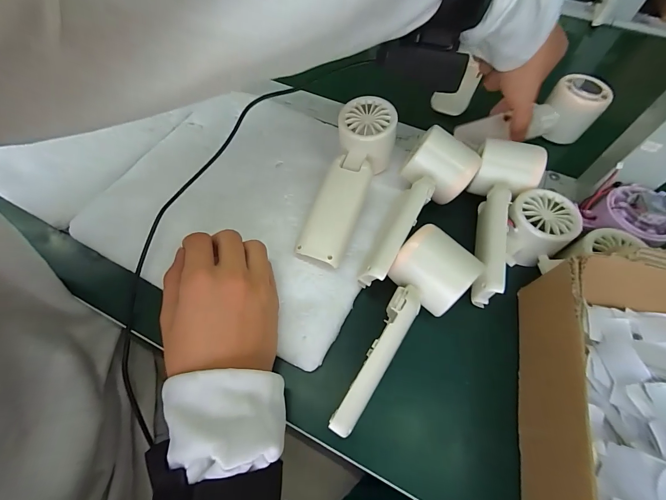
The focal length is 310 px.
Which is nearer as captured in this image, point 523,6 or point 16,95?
point 16,95

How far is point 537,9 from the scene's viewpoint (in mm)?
211

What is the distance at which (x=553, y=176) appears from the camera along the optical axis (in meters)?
0.334

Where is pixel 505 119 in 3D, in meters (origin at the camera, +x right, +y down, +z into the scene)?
(0.196, -0.149, 0.354)

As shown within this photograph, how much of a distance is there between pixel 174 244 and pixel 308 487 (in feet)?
0.872

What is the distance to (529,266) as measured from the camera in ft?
0.931

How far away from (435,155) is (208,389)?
256 millimetres

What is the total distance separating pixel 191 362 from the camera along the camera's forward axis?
0.630 feet

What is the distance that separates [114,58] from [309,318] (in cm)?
20.5

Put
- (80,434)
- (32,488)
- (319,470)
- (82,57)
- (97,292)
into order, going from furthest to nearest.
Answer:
(319,470), (97,292), (80,434), (32,488), (82,57)

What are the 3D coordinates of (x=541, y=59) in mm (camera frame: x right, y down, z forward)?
(169, -155, 253)

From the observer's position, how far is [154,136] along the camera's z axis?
13.45 inches

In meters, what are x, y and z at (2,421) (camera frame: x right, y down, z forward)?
(-0.228, 0.118, 0.214)

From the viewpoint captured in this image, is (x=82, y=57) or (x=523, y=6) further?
(x=523, y=6)

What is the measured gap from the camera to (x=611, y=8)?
1.581ft

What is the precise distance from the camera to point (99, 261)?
0.283 m

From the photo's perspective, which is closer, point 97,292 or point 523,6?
point 523,6

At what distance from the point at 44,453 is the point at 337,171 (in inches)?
12.03

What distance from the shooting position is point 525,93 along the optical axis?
283 mm

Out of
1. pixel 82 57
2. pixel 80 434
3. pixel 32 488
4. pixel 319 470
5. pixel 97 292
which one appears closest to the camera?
pixel 82 57

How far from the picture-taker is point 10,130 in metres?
0.188

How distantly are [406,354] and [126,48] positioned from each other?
27.4 centimetres

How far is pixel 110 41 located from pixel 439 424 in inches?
12.40
